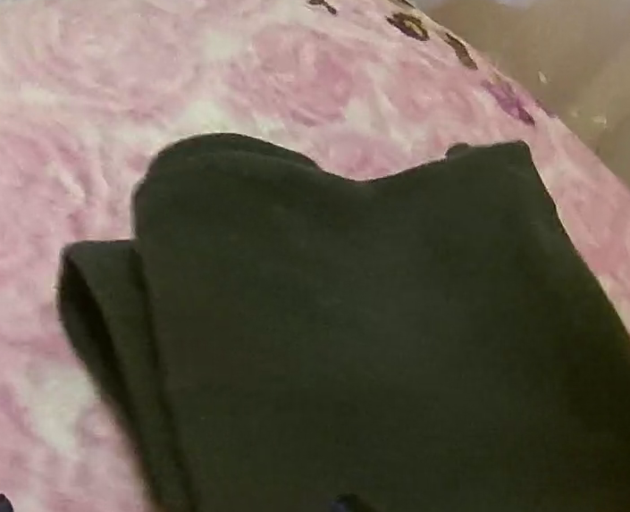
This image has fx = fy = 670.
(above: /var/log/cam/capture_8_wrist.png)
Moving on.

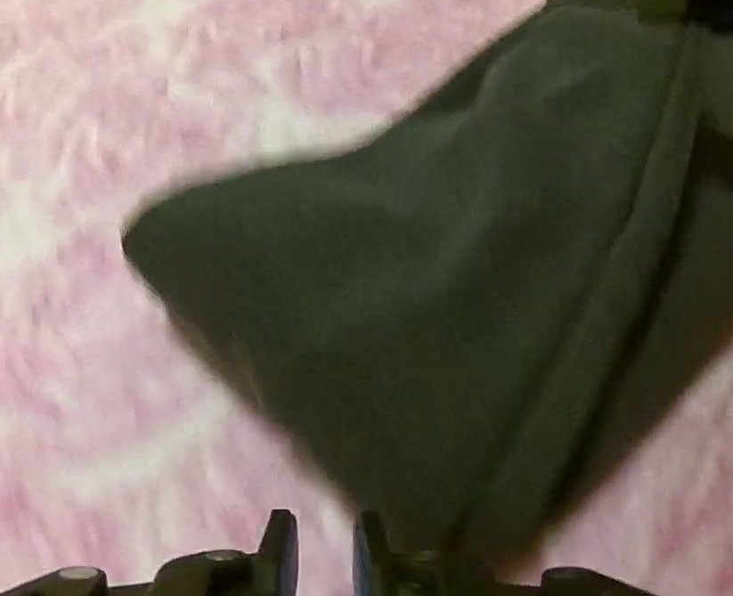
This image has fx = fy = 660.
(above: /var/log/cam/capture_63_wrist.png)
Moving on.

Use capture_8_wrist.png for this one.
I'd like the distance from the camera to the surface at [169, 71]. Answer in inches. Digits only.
14
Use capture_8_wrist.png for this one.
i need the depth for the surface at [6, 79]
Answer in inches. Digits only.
12
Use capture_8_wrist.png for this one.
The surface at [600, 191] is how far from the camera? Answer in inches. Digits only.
23
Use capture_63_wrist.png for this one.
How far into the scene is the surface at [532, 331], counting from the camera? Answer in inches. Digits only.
10
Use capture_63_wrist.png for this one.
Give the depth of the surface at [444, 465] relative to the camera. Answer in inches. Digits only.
8
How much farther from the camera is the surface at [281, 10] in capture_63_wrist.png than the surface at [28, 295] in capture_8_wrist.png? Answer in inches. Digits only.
7
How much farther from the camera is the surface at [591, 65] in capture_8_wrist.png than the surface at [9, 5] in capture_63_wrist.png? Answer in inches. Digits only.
25
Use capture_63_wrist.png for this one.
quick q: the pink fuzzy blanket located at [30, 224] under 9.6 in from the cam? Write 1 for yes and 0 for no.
0
